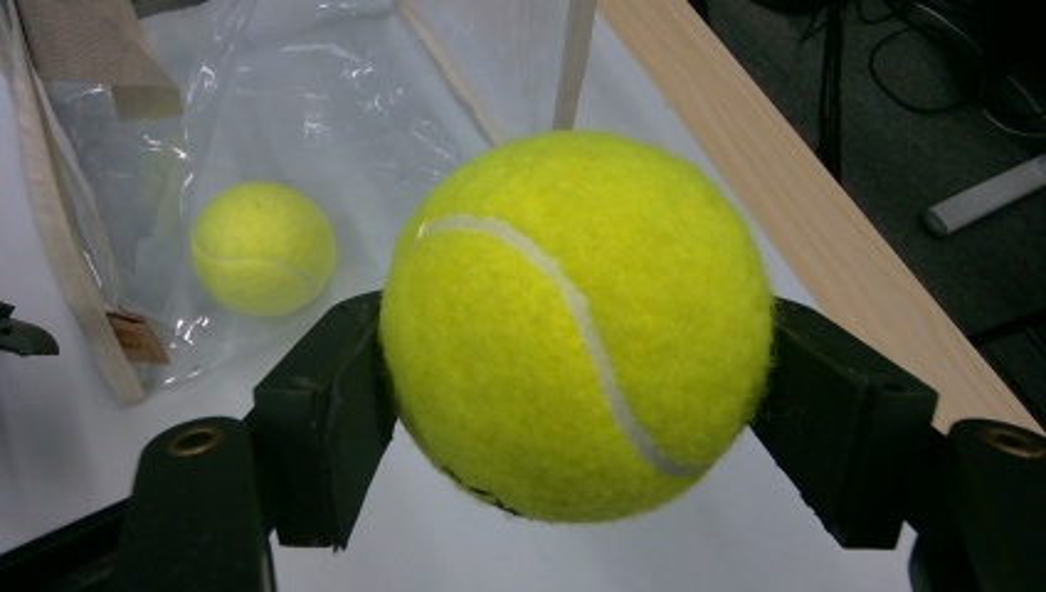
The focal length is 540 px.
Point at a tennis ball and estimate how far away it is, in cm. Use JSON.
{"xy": [262, 235], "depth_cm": 24.1}
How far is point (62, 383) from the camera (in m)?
0.267
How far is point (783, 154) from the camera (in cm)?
40.0
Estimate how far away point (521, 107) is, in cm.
36.3
